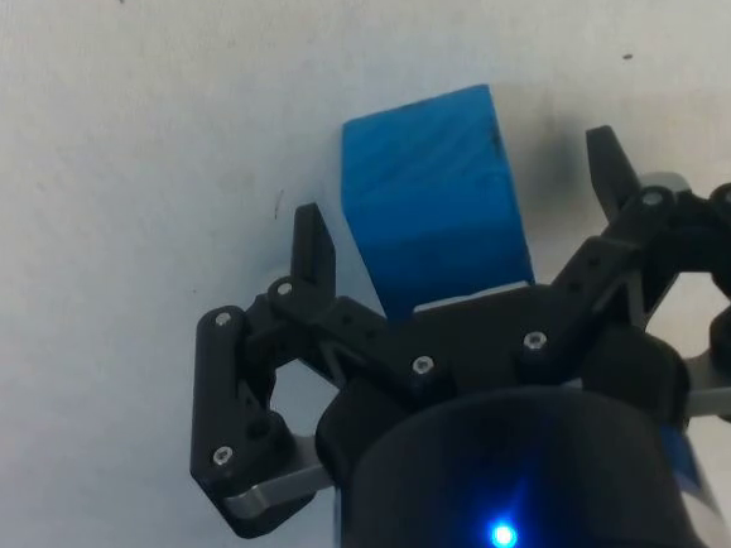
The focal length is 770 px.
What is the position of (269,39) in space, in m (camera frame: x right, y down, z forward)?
(-0.030, -0.072, 0.239)

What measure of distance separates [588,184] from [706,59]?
0.05m

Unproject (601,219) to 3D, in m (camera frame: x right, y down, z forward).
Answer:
(0.086, -0.020, 0.283)

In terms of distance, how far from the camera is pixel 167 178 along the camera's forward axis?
27.2cm

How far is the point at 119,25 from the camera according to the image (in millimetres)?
236

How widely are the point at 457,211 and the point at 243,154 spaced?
0.283ft

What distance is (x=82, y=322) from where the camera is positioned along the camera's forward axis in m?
0.32

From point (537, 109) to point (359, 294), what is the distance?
3.96 inches

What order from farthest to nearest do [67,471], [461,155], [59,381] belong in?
1. [67,471]
2. [59,381]
3. [461,155]

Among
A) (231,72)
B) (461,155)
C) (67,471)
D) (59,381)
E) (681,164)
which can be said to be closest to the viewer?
(461,155)

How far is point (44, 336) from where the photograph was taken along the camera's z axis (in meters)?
0.32

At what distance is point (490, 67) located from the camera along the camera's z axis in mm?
244

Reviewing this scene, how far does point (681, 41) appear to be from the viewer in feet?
0.78

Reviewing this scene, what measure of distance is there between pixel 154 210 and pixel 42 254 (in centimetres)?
5.1

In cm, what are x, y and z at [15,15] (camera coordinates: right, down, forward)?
(-10.5, -7.8, 23.4)

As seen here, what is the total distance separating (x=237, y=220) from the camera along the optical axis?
28.3 cm

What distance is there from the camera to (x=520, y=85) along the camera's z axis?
248 millimetres

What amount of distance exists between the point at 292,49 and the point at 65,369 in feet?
0.60

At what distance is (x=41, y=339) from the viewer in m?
0.32

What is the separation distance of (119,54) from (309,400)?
174mm

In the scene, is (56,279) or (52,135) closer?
(52,135)

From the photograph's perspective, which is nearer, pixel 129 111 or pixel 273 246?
pixel 129 111

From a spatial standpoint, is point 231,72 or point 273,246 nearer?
point 231,72
